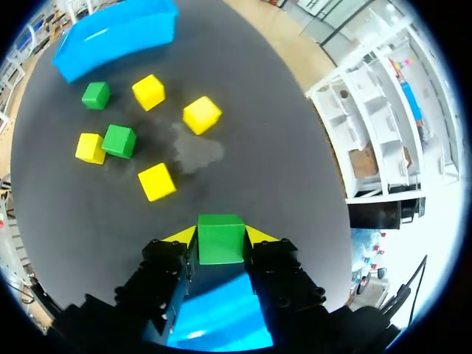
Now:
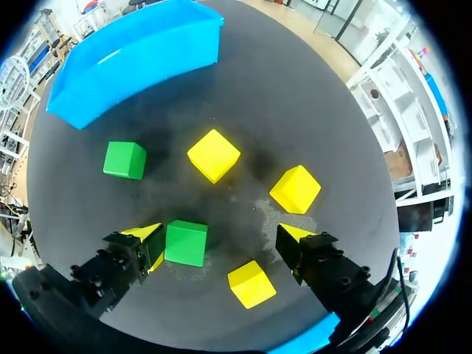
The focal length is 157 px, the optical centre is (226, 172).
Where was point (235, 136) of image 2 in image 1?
[169, 84]
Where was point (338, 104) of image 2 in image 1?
[267, 73]
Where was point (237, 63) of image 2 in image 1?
[187, 43]
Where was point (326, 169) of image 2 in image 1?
[238, 112]
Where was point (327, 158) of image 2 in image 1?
[241, 104]
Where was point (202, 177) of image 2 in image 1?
[140, 107]
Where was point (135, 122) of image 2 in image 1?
[108, 76]
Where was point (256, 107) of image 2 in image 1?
[189, 69]
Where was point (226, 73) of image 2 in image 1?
[176, 48]
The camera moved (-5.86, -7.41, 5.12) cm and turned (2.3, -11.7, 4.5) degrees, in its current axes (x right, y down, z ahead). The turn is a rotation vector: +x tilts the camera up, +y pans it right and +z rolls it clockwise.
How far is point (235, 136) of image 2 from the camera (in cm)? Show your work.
Same point in image 1: (169, 84)
Lens distortion: too large to triangulate
Depth ≈ 14.8 cm
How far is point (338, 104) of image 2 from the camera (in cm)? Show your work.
Same point in image 1: (267, 73)
Lens distortion: too large to triangulate
Depth ≈ 16.9 cm
